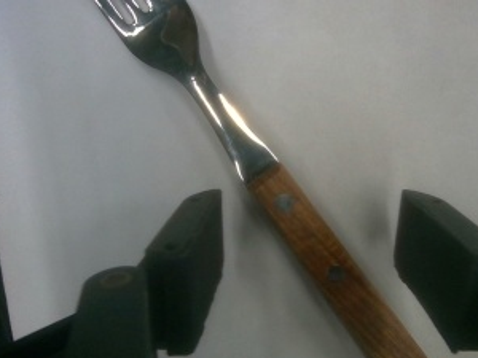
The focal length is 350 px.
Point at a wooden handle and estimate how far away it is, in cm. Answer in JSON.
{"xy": [394, 354], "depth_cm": 11.0}
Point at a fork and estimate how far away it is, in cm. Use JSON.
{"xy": [155, 29], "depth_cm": 11.2}
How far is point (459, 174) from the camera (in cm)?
11.7
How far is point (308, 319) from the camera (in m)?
0.121
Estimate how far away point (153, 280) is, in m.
0.066
